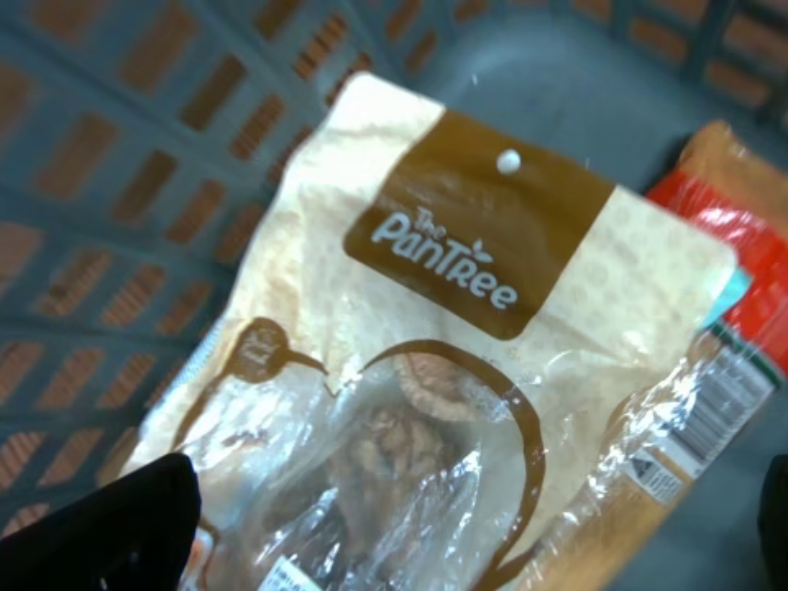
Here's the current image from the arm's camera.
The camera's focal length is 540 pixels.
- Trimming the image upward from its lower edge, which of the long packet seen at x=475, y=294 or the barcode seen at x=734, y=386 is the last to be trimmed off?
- the long packet
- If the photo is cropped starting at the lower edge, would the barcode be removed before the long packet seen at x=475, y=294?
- yes
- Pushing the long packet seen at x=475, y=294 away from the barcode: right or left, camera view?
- left
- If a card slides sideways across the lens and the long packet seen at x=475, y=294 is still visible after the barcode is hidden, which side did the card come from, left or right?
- right
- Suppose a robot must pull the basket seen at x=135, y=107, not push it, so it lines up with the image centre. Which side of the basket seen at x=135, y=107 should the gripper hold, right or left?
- right
